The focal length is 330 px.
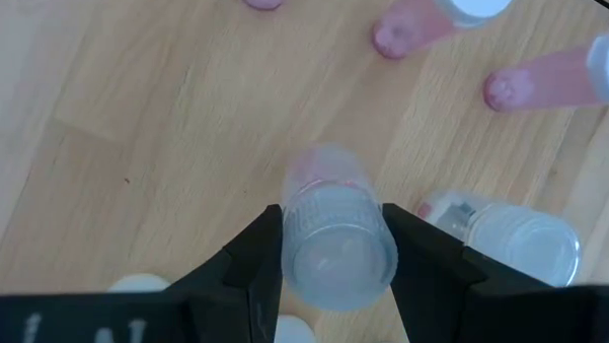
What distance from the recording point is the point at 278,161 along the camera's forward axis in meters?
0.16

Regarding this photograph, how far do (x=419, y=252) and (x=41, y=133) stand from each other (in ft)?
0.66

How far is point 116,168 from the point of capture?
18.4 cm

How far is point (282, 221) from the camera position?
9.5 centimetres

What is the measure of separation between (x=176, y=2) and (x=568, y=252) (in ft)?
0.71

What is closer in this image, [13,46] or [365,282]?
[365,282]

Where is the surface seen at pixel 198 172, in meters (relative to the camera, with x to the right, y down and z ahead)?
(-0.049, 0.000, 0.151)

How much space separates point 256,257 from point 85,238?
0.16 m

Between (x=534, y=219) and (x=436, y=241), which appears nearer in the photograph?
(x=436, y=241)

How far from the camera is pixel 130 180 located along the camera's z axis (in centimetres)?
18.6

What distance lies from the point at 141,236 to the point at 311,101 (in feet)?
0.33

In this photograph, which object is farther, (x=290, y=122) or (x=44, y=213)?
(x=44, y=213)

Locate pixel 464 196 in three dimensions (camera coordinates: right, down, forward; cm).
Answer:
(7.5, 1.2, 15.5)

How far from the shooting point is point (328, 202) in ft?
0.30

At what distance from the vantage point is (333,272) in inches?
3.41

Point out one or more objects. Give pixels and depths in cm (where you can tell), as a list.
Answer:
- clear bottle (507, 238)
- held bottle (328, 224): 8.4 cm

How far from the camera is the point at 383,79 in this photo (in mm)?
164

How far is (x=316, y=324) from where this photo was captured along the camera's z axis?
16.7 centimetres
